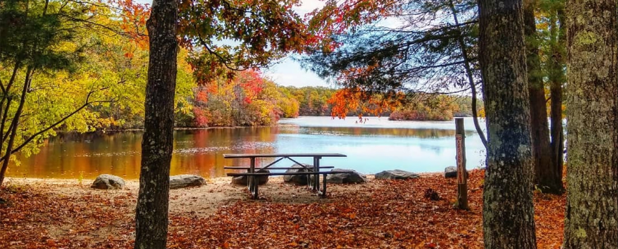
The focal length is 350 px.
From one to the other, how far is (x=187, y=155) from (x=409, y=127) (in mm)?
25993

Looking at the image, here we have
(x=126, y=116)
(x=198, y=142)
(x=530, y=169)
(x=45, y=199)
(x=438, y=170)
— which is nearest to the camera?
(x=530, y=169)

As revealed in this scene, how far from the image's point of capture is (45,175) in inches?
453

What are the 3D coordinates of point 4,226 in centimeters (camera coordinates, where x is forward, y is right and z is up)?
(466, -409, -137)

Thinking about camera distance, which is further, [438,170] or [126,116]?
[126,116]

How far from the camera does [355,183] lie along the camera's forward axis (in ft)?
27.5

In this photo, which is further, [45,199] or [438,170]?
[438,170]

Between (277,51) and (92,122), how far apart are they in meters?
5.41

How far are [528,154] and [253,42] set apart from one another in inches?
155

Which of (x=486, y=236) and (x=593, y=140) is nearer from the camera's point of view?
(x=593, y=140)

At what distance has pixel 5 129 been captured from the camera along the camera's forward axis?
6.79 m

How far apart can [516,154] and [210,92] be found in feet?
116

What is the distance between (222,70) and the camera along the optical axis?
5211mm

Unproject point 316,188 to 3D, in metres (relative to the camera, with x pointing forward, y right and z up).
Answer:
(7.36, 0.16, -1.37)

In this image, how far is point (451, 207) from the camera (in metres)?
5.50

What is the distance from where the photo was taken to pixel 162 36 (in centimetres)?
273

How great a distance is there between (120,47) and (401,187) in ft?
51.6

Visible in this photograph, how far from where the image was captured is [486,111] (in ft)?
8.09

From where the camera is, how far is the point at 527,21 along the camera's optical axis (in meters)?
5.58

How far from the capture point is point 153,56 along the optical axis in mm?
2734

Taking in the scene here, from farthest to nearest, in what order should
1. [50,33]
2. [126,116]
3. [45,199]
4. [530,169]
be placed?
[126,116], [45,199], [50,33], [530,169]

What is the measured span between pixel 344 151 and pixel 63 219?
45.2ft

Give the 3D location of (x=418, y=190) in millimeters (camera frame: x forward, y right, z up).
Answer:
(7266, 2282, -1373)
